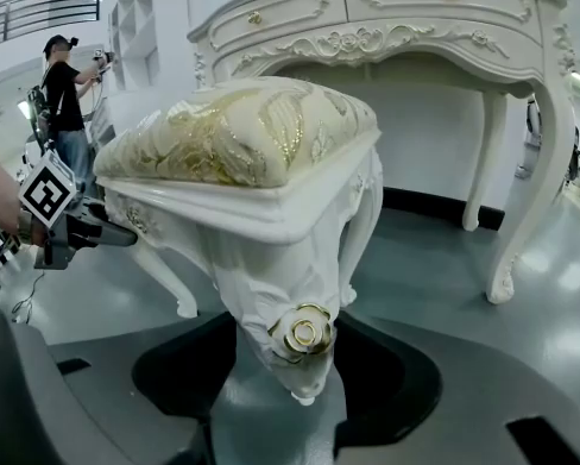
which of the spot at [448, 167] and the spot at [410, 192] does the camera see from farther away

The spot at [410, 192] sits farther back.

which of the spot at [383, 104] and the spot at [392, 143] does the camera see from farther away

The spot at [392, 143] sits farther back.

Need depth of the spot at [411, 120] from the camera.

Looks like 19.7 in.

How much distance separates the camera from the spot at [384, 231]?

It's about 26.4 in away.

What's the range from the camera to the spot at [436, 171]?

The depth is 22.1 in.

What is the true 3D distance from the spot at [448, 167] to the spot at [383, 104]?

Just about 13.6 in.

